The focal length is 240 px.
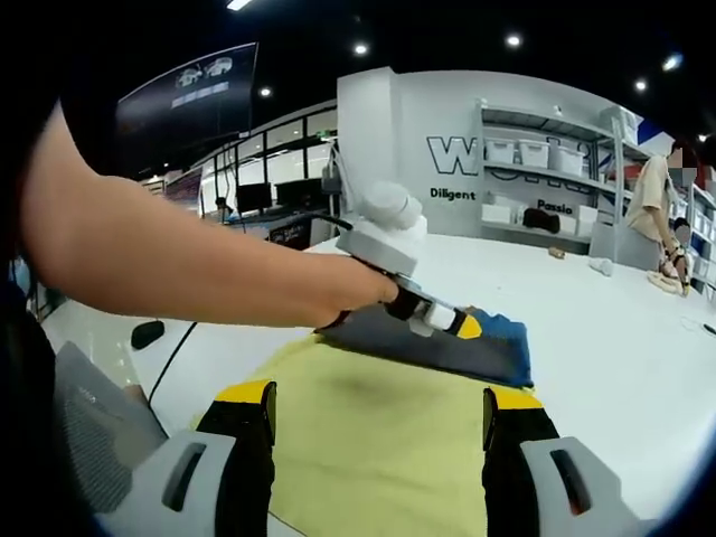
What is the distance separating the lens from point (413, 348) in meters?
0.333

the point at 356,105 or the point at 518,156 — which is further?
the point at 356,105

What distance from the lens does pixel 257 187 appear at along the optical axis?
2638 millimetres

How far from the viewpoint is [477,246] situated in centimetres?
90.7

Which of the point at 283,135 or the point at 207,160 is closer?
the point at 283,135

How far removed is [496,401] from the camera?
83 millimetres

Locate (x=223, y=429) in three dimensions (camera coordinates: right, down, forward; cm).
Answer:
(-5.4, 5.4, 6.0)

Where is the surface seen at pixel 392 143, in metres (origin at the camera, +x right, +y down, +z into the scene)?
(0.231, -1.520, 2.307)

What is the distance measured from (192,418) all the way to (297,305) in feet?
0.765

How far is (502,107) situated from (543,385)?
2267 mm

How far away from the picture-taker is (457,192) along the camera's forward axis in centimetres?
244.6

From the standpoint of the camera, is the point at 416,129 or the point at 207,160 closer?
the point at 416,129

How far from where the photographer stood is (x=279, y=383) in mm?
274

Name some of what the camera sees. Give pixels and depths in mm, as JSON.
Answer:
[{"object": "yellow template", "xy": [375, 442], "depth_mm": 197}]

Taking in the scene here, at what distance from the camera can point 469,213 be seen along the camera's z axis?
8.088 ft

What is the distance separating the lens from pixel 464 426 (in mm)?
203

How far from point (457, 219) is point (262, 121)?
390.0cm

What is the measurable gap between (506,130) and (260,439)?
2.953 m
